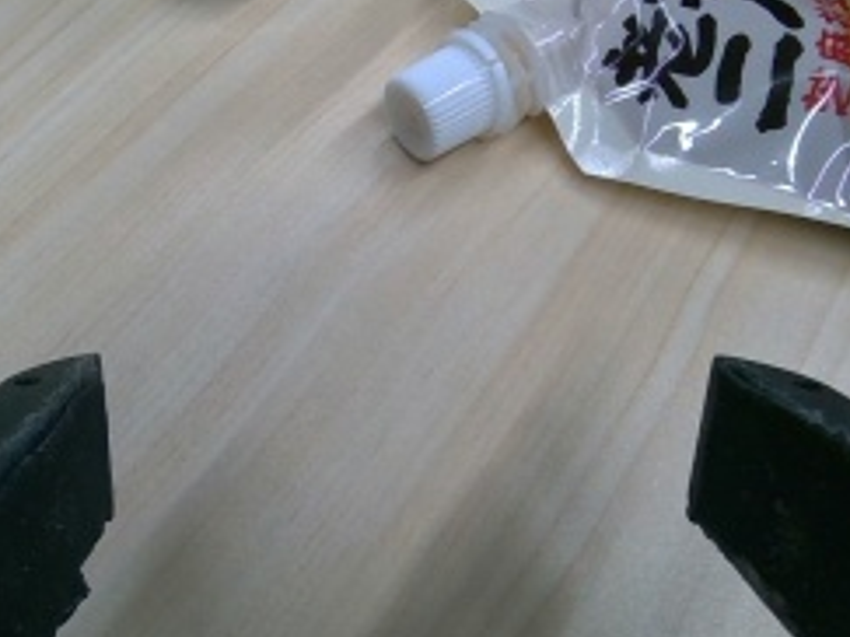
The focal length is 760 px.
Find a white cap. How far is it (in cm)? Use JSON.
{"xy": [452, 96], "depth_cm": 14.1}
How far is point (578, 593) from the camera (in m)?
0.120
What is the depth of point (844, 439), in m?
0.073
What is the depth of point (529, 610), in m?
0.119
